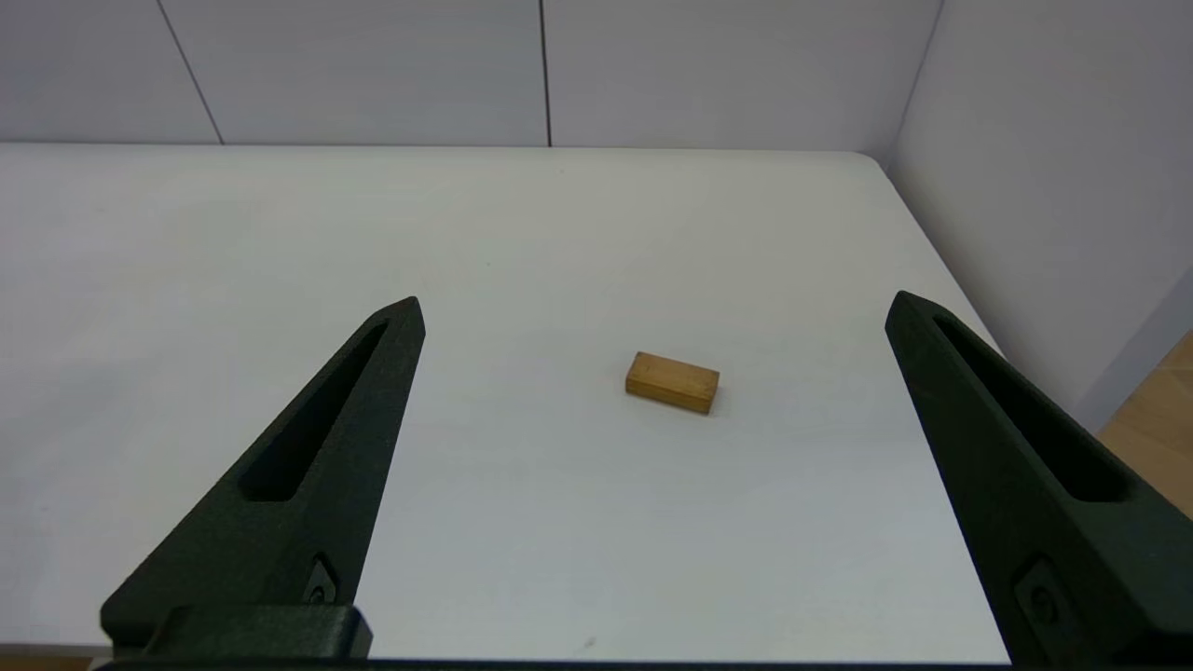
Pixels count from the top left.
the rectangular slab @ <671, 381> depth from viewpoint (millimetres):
371
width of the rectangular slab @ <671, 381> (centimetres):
2.9
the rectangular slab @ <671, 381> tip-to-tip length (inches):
2.2
